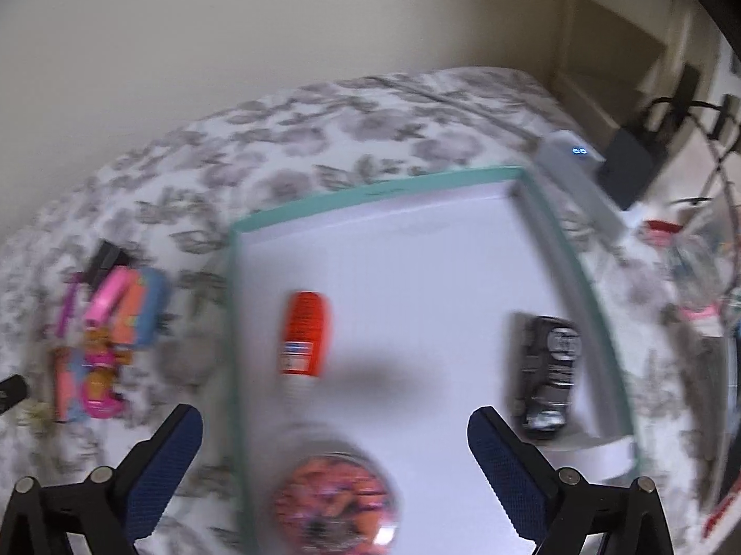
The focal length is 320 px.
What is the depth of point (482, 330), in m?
0.187
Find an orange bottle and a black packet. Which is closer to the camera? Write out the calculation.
Orange bottle: at (306, 334), depth ≈ 18.7 cm
Black packet: at (551, 368), depth ≈ 14.2 cm
Compare the depths: 14.2 < 18.7
Answer: black packet
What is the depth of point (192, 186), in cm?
30.2
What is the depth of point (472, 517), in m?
0.144
